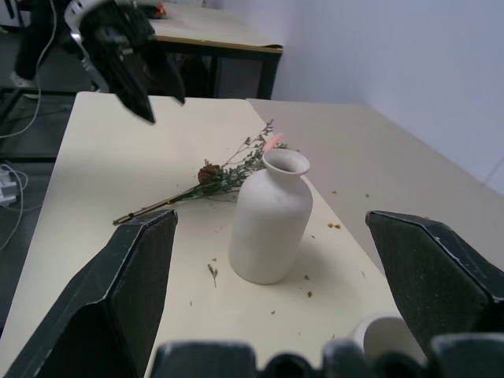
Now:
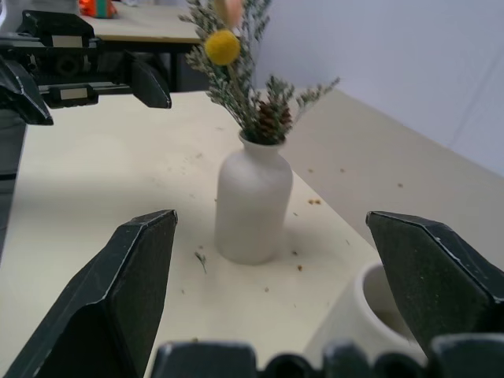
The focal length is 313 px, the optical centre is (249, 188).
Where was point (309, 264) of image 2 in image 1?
[321, 291]
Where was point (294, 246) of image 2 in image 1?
[307, 271]
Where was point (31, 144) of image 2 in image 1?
[69, 137]
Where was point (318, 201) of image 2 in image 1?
[338, 226]
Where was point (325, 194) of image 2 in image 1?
[346, 218]
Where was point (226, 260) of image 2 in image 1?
[237, 276]
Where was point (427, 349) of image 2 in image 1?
on the gripper
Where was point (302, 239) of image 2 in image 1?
[316, 263]
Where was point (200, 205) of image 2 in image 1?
[219, 216]
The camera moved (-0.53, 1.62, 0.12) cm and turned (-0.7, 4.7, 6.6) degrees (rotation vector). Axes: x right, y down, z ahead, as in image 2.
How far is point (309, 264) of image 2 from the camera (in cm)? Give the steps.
Same point in image 1: (321, 291)
Lens distortion: small
Corrected for the turn = (321, 291) rotated by (0.7, -4.7, -6.6) degrees = (305, 278)
Shift in y = 278 − 264 = 14 px
Pixels from centre = 278 − 188 = 90 px
Depth = (focal length × move down − pixels from centre × move ahead) ÷ shift = (313 × 1.62 − 90 × 0.12) ÷ 14 = (507.06 − 10.8) ÷ 14 = 496.26 ÷ 14 = 35.4 cm
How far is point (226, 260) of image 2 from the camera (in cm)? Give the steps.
Same point in image 1: (237, 276)
Lens distortion: small
Corrected for the turn = (237, 276) rotated by (0.7, -4.7, -6.6) degrees = (221, 275)
Shift in y = 275 − 260 = 15 px
Pixels from centre = 275 − 188 = 87 px
Depth = (focal length × move down − pixels from centre × move ahead) ÷ shift = (313 × 1.62 − 87 × 0.12) ÷ 15 = (507.06 − 10.44) ÷ 15 = 496.62 ÷ 15 = 33.1 cm
